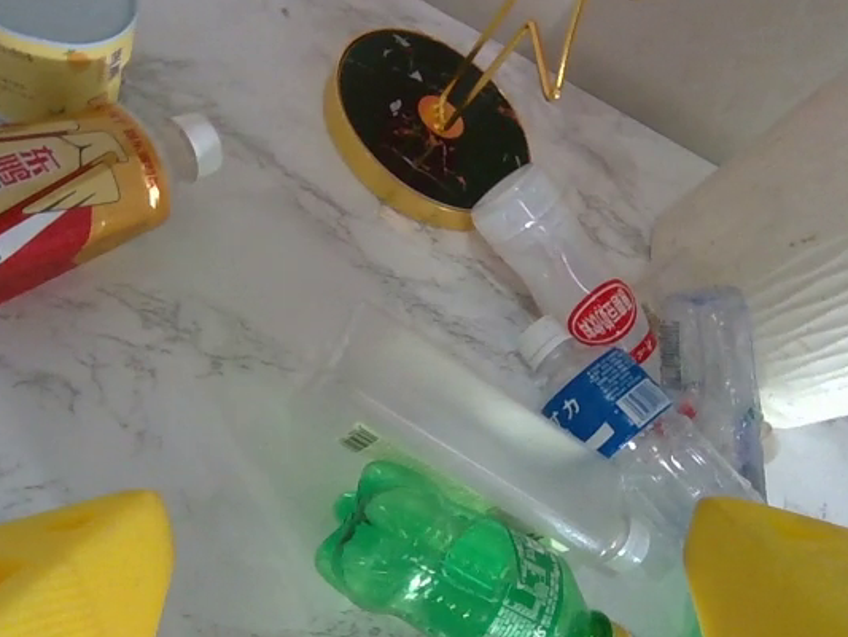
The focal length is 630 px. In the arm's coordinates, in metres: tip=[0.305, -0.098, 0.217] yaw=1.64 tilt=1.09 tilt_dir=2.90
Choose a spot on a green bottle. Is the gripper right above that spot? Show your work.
Green bottle: pixel (430, 561)
Going straight down, the gripper lands at: (173, 606)
Offset right in the image ≈ 0.090 m
Offset up in the image ≈ 0.019 m
Image right, in the arm's axes = (cos(yaw), sin(yaw)) = (cos(1.64), sin(1.64)) = (-0.069, 0.998)
Image up, in the arm's axes = (-sin(yaw), cos(yaw)) = (-0.998, -0.069)
Move = offset right × image right + offset up × image up = 0.090 × (-0.069, 0.998) + 0.019 × (-0.998, -0.069) = (-0.025, 0.089) m
New position = tip + move = (0.305, -0.098) + (-0.025, 0.089) = (0.280, -0.009) m
Distance to move = √((-0.025)² + 0.089²) = 0.092 m
Lined up (within 0.02 m)? 0.092 ≥ 0.02, so no
